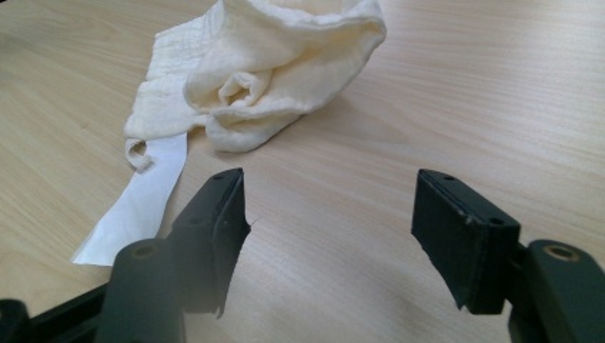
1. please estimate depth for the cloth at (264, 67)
Estimated at 19.2 cm.
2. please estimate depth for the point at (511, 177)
Estimated at 14.9 cm.
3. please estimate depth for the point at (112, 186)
Estimated at 17.7 cm.
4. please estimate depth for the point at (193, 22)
Estimated at 27.9 cm.
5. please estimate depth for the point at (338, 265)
Estimated at 13.1 cm.
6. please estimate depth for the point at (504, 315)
Estimated at 11.1 cm.
